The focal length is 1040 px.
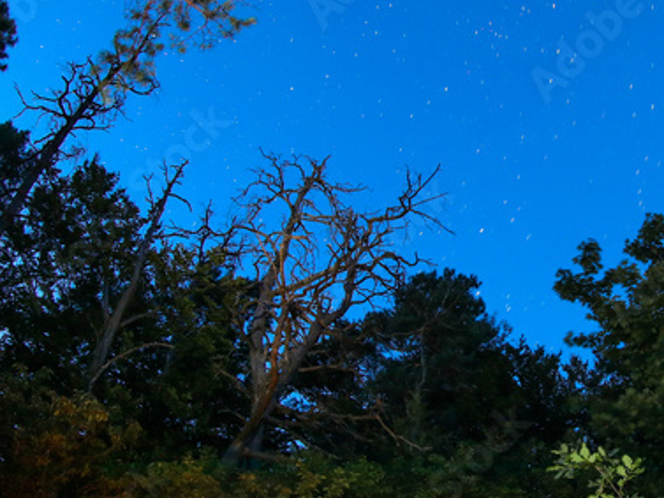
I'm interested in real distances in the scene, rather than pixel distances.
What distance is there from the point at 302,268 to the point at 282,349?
0.98 meters

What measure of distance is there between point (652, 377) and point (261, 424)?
5.15 meters

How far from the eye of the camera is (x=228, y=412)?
19.1 metres

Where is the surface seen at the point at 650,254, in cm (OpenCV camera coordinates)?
(510, 8, 1611)

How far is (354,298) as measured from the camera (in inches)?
453

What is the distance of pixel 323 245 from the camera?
11.4 meters

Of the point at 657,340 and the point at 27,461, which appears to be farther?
the point at 657,340

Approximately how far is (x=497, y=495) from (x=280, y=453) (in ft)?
10.2

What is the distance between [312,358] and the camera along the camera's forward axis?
1318 cm

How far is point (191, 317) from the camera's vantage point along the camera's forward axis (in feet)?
52.1

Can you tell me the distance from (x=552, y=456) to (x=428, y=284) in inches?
330

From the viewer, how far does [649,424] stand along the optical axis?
517 inches

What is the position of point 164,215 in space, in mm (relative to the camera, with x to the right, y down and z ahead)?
(-2126, -423, 14220)

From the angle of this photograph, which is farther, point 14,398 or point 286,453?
point 286,453

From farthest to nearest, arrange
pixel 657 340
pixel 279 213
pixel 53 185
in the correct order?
pixel 53 185 > pixel 657 340 > pixel 279 213

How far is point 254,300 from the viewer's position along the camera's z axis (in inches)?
482

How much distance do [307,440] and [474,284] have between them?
10355 mm

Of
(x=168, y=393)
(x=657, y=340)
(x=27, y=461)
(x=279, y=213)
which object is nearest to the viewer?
(x=27, y=461)

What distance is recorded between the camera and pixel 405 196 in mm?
11160

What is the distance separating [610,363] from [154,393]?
7.20 meters

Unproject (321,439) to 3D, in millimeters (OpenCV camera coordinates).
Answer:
(-132, 3025, 16648)

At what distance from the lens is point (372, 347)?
1916cm
